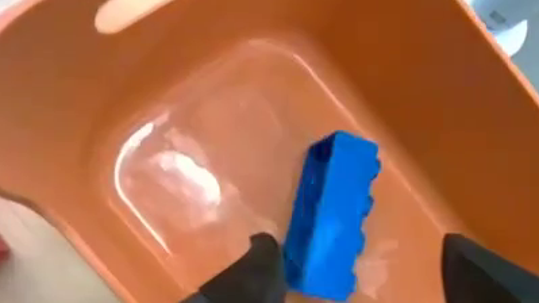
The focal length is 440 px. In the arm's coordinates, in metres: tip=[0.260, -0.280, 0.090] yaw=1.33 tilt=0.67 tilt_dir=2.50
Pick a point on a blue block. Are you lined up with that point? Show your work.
Blue block: at (334, 211)
Spot straight below the gripper: (299, 270)
Gap right in the image ≈ 0.013 m
Gap up in the image ≈ 0.023 m
Image right, in the arm's axes = (cos(yaw), sin(yaw)) = (cos(1.33), sin(1.33)) = (0.238, 0.971)
Image up, in the arm's axes = (-sin(yaw), cos(yaw)) = (-0.971, 0.238)
Move = gap right × image right + gap up × image up = 0.013 × (0.238, 0.971) + 0.023 × (-0.971, 0.238) = (-0.019, 0.018) m
New position = tip + move = (0.260, -0.280) + (-0.019, 0.018) = (0.241, -0.262) m
Distance to move = √((-0.019)² + 0.018²) = 0.026 m
Lined up (within 0.02 m)? 0.026 ≥ 0.02, so no
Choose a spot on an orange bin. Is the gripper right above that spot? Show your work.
Orange bin: at (516, 111)
Spot straight below the gripper: (299, 270)
Gap right in the image ≈ 0.070 m
Gap up in the image ≈ 0.057 m
Image right, in the arm's axes = (cos(yaw), sin(yaw)) = (cos(1.33), sin(1.33)) = (0.238, 0.971)
Image up, in the arm's axes = (-sin(yaw), cos(yaw)) = (-0.971, 0.238)
Move = gap right × image right + gap up × image up = 0.070 × (0.238, 0.971) + 0.057 × (-0.971, 0.238) = (-0.039, 0.082) m
New position = tip + move = (0.260, -0.280) + (-0.039, 0.082) = (0.221, -0.198) m
Distance to move = √((-0.039)² + 0.082²) = 0.091 m
Lined up (within 0.02 m)? 0.091 ≥ 0.02, so no
